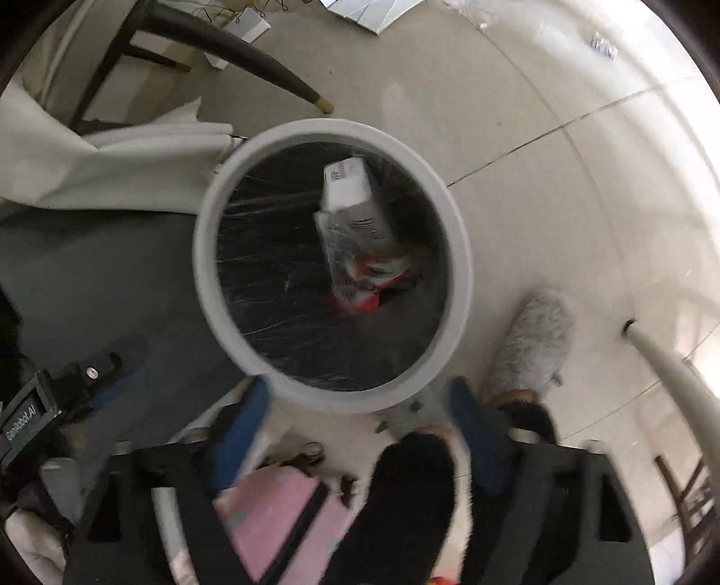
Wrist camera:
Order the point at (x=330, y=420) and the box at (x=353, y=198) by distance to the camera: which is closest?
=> box at (x=353, y=198)
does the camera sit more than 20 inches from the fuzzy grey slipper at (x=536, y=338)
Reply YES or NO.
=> NO
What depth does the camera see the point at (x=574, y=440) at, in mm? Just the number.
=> 432
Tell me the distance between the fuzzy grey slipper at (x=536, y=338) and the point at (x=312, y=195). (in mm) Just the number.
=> 373
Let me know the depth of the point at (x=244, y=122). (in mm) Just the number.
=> 433
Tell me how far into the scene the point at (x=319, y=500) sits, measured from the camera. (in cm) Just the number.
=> 54.9
